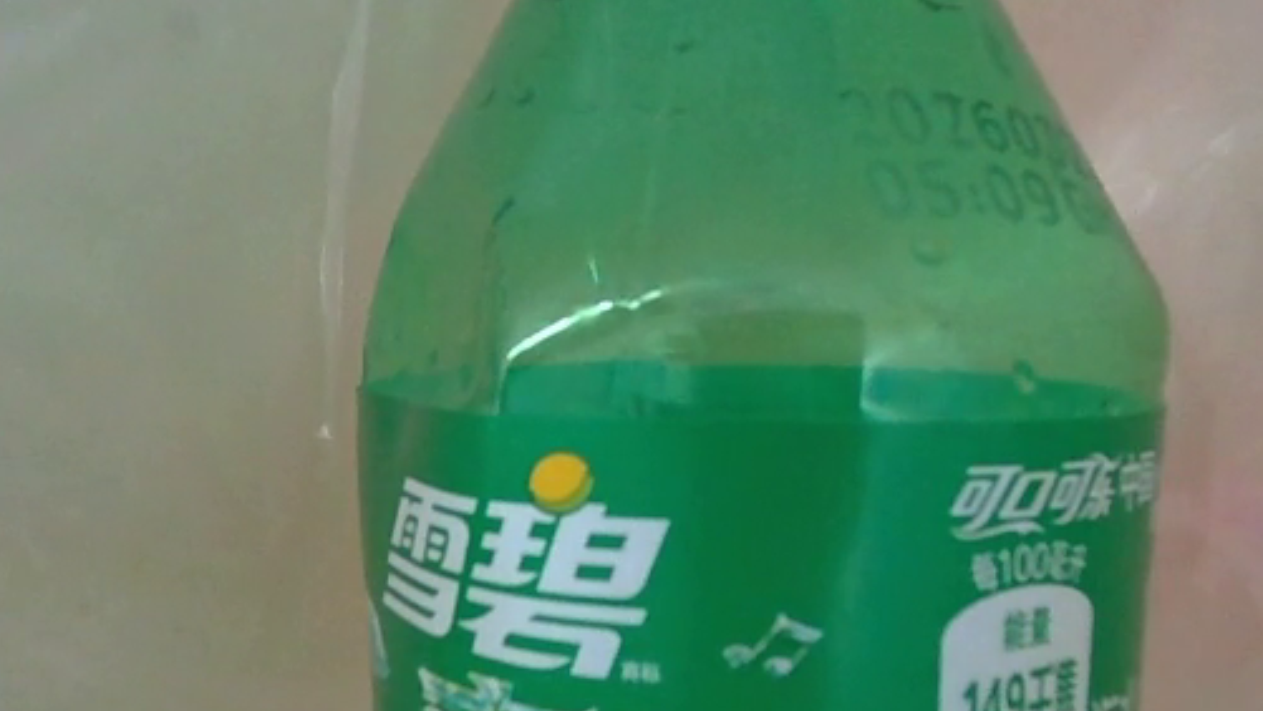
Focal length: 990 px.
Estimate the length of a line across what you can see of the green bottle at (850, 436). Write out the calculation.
Real span ≈ 5.3 cm
Edge pixels: (361, 436), (1158, 436)
Span in pixels = 1158 - 361 = 797 px
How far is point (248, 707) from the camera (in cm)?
29.9
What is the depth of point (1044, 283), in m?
0.061
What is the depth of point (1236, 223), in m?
0.260
